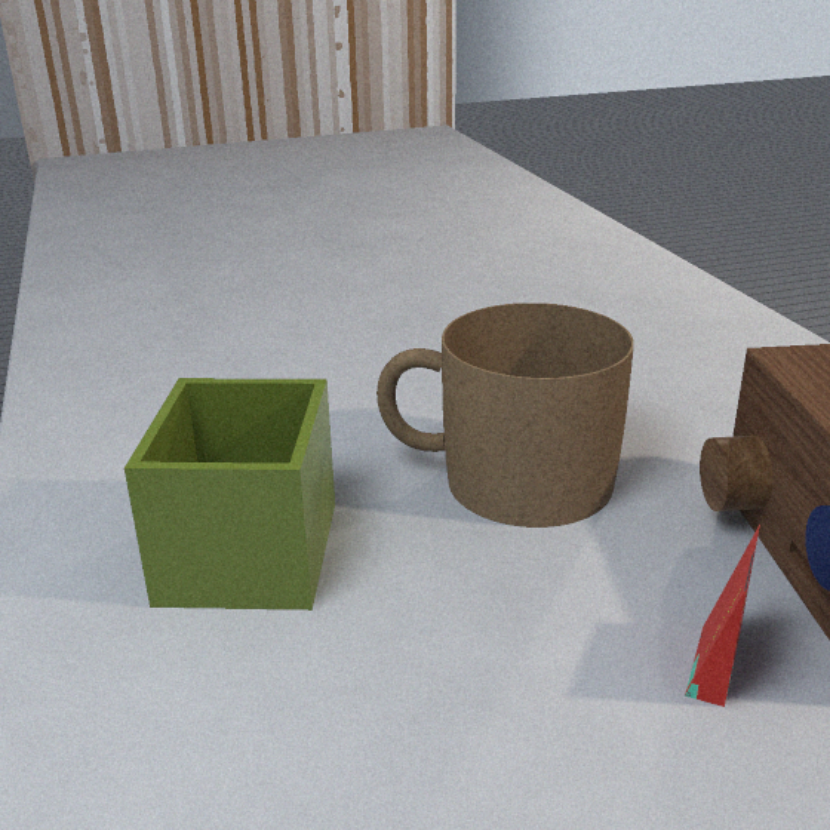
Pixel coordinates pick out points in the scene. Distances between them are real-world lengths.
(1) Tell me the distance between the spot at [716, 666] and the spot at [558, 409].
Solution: 14 cm
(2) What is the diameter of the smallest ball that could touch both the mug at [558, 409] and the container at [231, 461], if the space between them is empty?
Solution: 4 cm
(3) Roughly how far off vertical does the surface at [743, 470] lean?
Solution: 36°
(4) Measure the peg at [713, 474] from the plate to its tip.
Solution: 2 cm
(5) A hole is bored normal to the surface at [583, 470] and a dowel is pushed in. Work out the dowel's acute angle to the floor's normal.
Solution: 87°
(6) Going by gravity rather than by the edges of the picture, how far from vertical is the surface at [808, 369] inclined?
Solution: 90°
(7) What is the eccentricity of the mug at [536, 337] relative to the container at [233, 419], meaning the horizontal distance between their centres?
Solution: 15 cm
